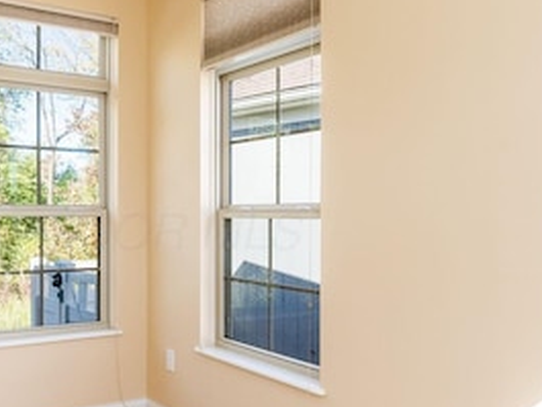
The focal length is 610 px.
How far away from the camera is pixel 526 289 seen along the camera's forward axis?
6.67ft

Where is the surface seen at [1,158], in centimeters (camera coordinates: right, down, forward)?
(-160, -27, 339)

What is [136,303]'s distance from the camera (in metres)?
3.84

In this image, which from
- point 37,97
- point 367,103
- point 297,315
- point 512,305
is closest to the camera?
point 512,305

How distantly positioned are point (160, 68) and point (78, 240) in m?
1.20

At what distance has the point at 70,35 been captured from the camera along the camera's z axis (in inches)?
145

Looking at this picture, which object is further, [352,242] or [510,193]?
[352,242]

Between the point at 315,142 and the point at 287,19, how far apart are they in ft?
1.93

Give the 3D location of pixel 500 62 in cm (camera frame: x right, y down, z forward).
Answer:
(71, -45, 212)

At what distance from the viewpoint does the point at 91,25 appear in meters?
3.68

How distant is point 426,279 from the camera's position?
2308 millimetres

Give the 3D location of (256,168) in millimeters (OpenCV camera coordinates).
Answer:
(-96, -180, 3258)

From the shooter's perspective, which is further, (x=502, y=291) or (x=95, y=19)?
(x=95, y=19)

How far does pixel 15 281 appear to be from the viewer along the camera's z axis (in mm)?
3433

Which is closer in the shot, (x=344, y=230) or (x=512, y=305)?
(x=512, y=305)

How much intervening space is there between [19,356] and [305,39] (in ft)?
7.75

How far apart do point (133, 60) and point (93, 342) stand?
182 cm

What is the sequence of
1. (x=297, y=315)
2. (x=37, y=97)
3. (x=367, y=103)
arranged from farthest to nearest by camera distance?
(x=37, y=97)
(x=297, y=315)
(x=367, y=103)

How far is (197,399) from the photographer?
11.2ft

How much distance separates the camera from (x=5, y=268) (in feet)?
11.1

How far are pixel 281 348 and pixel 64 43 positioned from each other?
226 cm

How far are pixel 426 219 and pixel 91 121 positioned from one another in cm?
231

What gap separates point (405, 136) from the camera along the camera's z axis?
2395 mm
